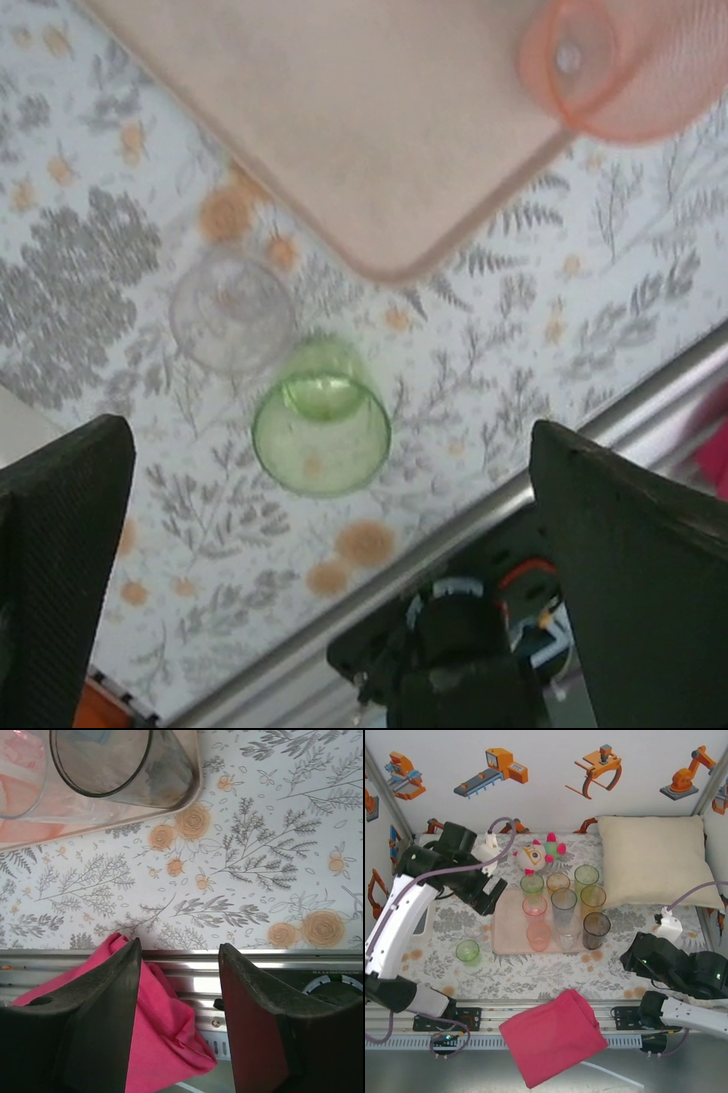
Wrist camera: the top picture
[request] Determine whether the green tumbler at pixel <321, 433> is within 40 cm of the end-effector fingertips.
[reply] Yes.
